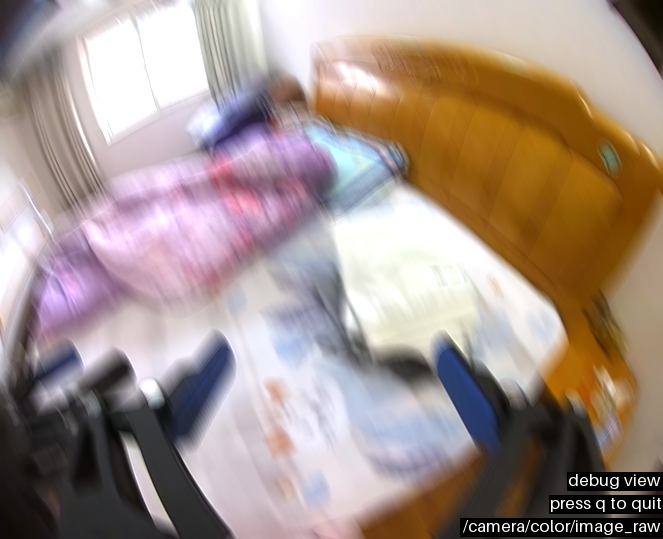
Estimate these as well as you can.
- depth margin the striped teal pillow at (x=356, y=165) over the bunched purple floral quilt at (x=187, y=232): 0.26 meters
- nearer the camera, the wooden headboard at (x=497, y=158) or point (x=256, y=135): the wooden headboard at (x=497, y=158)
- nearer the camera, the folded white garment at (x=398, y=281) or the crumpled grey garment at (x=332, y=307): the folded white garment
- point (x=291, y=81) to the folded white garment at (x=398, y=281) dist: 2.26 meters
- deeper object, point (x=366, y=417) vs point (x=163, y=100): point (x=163, y=100)
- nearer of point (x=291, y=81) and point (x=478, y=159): point (x=478, y=159)
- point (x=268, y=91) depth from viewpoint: 1.98 meters
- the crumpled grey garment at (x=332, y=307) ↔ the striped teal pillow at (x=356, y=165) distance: 0.63 meters
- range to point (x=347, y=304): 0.55 meters
